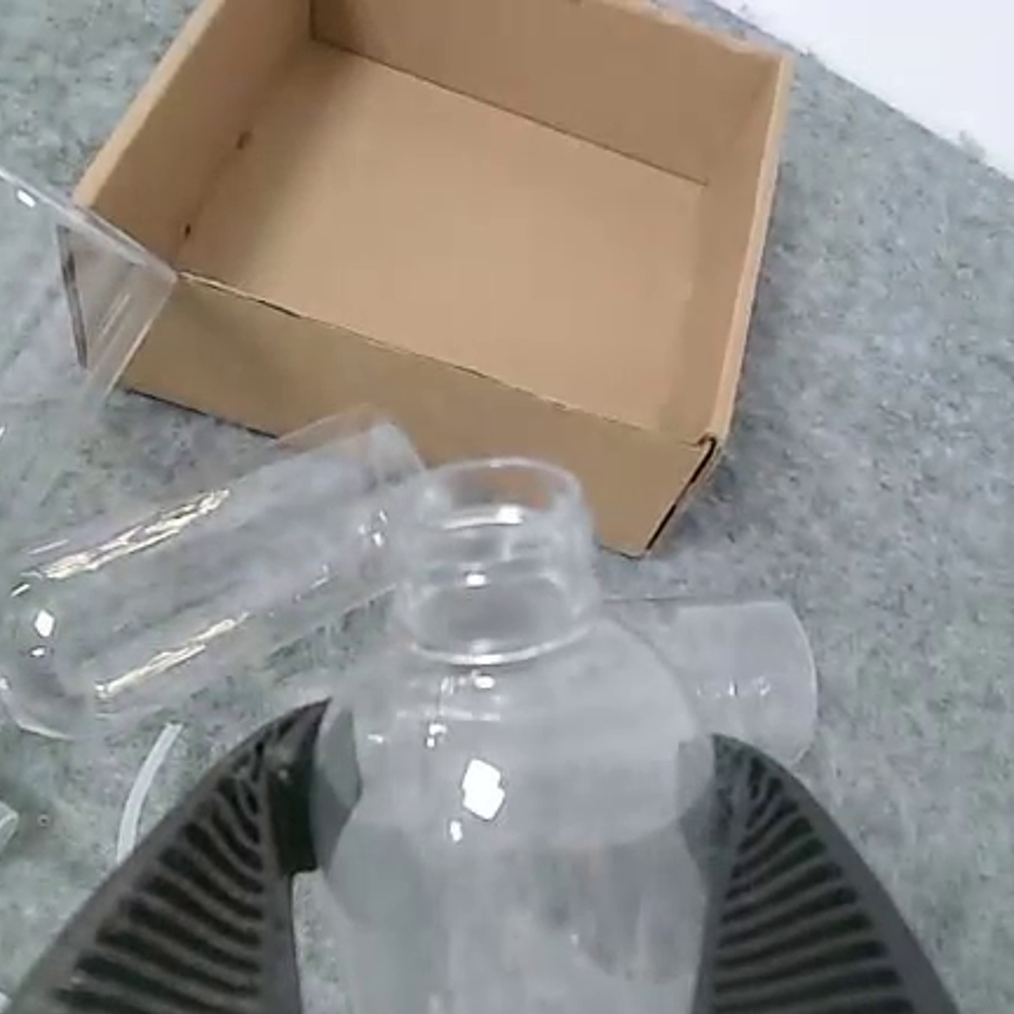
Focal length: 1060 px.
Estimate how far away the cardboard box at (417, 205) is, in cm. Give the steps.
Real size ~ 15.5 cm
Endpoints: (132, 110), (749, 315)
Apparent size = sqrt((749 - 132)**2 + (315 - 110)**2) = 650 px
Distance = focal length * real size / apparent size = 1060 * 15.5 / 650 = 25.3 cm
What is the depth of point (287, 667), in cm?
24.9
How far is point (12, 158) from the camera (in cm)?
30.7
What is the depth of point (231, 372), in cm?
25.8
